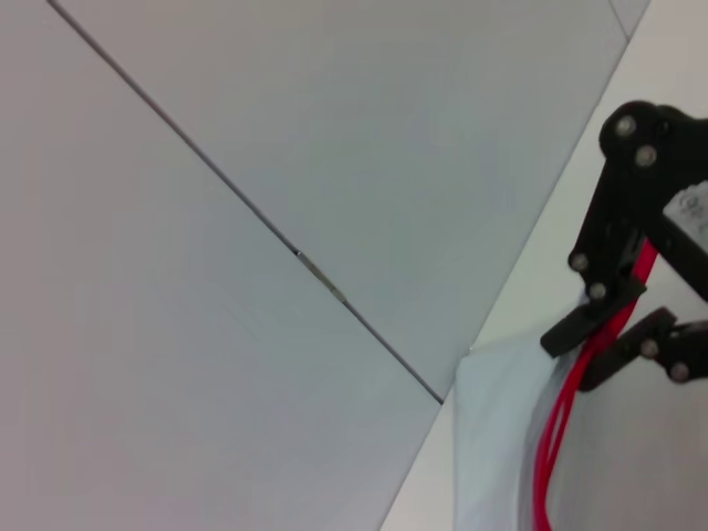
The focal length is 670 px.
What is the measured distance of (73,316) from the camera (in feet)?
1.013

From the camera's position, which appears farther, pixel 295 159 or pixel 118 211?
pixel 295 159

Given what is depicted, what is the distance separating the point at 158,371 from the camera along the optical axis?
1.095ft

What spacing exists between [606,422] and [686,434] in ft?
0.139

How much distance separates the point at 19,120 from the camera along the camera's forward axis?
295 millimetres

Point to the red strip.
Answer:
[564,410]

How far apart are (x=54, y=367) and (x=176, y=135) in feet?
0.410

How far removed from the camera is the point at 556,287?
468 millimetres

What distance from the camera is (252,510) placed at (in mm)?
366

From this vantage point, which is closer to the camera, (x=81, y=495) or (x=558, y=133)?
(x=81, y=495)

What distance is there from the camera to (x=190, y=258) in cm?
34.5

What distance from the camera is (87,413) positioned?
31.2 centimetres

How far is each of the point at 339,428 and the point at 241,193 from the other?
0.502 ft

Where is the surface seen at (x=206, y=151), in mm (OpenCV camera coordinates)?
(-72, -61, 349)

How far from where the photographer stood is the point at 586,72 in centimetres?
57.5

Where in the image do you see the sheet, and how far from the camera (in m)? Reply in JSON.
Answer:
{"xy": [491, 443], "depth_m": 0.410}

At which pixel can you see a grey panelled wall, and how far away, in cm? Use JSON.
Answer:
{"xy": [277, 167], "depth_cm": 37.6}

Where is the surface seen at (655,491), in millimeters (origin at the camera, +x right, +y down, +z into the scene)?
(149, 108, 329)

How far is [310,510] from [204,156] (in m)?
0.209

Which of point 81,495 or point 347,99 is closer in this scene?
point 81,495
